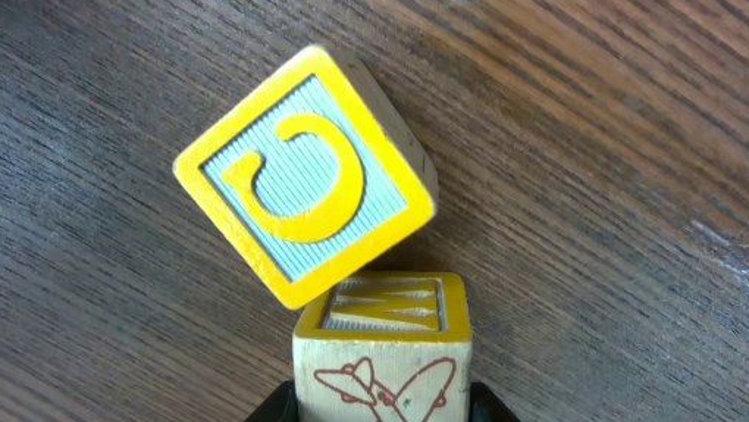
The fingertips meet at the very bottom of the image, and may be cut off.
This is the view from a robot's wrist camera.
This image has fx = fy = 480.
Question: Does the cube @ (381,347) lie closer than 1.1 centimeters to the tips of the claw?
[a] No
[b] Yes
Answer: a

